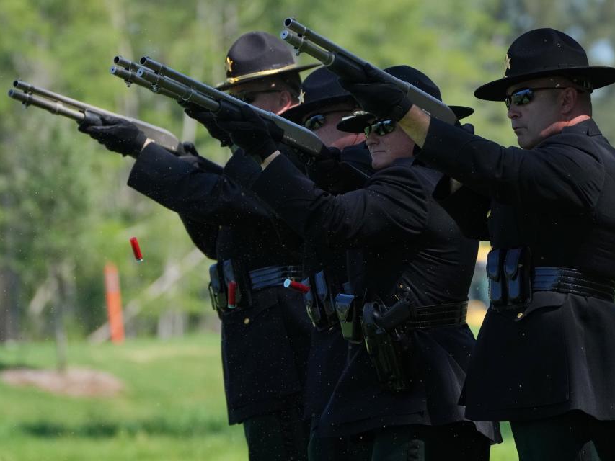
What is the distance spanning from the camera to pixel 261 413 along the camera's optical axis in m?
12.7

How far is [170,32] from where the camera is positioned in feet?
237

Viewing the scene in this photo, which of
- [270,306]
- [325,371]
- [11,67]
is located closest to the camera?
[325,371]

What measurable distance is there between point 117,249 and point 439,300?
44341mm

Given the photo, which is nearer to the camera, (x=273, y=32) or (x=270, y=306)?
(x=270, y=306)

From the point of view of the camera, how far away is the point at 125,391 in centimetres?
3673

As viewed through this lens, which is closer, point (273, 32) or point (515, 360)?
point (515, 360)

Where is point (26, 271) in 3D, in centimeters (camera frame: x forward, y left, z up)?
(5141, 548, -79)

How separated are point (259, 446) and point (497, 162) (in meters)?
4.35

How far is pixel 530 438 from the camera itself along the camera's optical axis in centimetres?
888

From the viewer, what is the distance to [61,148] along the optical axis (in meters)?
47.0

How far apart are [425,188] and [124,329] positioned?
67.7m

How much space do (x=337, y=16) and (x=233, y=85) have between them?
187 ft

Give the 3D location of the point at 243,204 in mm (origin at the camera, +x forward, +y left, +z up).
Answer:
(12885, 314, 125)

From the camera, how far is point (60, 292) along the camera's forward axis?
154 ft

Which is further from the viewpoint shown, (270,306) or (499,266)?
(270,306)

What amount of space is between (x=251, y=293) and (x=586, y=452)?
4.69 m

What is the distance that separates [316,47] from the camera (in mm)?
8758

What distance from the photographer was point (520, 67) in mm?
9371

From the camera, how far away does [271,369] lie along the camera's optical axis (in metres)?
12.9

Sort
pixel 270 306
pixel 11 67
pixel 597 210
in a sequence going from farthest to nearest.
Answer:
1. pixel 11 67
2. pixel 270 306
3. pixel 597 210

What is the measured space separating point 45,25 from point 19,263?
41.4ft

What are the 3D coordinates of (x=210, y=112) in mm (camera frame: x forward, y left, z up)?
(10901, 400, 491)
